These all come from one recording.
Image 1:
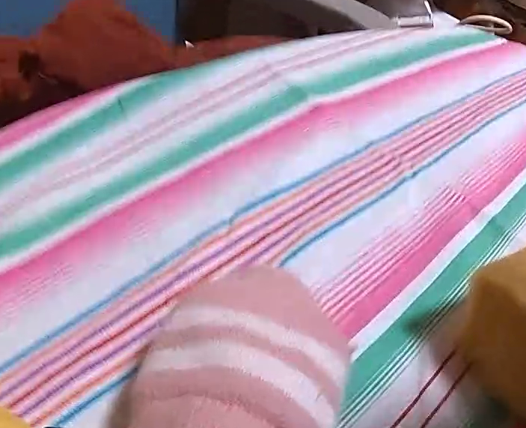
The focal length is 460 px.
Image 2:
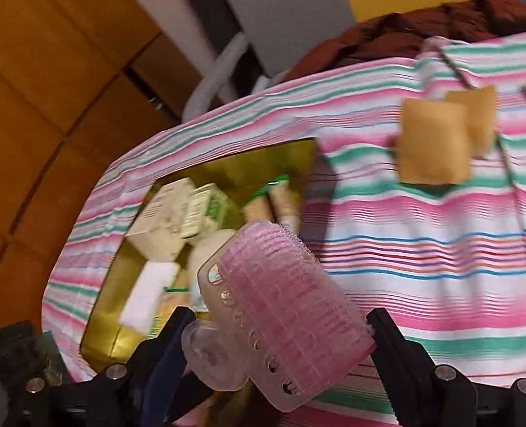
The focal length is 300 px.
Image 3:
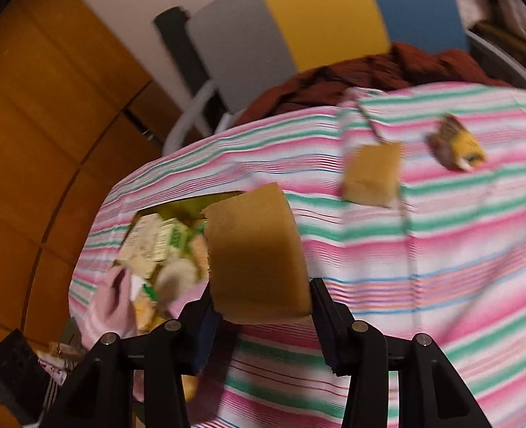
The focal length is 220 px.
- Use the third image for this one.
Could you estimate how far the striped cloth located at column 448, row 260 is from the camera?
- The distance from the camera to the striped cloth located at column 448, row 260 comes out to 0.154 metres.
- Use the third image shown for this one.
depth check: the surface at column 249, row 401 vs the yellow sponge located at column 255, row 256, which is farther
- Given the surface at column 249, row 401 and the yellow sponge located at column 255, row 256, the farther one from the lens is the surface at column 249, row 401.
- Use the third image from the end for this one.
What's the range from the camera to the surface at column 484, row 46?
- The surface at column 484, row 46 has a depth from the camera of 0.396 metres.
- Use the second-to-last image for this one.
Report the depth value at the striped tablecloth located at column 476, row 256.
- The distance from the camera to the striped tablecloth located at column 476, row 256 is 0.173 metres.
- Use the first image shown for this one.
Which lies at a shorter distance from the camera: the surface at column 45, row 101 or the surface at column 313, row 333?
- In the comparison between the surface at column 45, row 101 and the surface at column 313, row 333, the closer to the camera is the surface at column 313, row 333.
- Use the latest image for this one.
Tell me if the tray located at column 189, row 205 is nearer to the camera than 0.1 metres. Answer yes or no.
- no
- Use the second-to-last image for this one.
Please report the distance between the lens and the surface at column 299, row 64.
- The scene depth at the surface at column 299, row 64 is 0.693 metres.
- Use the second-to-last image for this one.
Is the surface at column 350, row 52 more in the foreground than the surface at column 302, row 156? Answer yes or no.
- no
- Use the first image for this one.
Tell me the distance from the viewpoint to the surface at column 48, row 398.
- The z-distance from the camera to the surface at column 48, row 398 is 0.123 metres.
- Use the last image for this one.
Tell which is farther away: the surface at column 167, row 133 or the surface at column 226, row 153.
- Between the surface at column 167, row 133 and the surface at column 226, row 153, the more distant from the lens is the surface at column 167, row 133.
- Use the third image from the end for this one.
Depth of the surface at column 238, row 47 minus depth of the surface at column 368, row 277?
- The surface at column 238, row 47 is farther from the camera than the surface at column 368, row 277 by 0.116 metres.
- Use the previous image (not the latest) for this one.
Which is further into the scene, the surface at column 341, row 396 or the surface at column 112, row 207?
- From the camera's viewpoint, the farther of the surface at column 341, row 396 and the surface at column 112, row 207 is the surface at column 112, row 207.
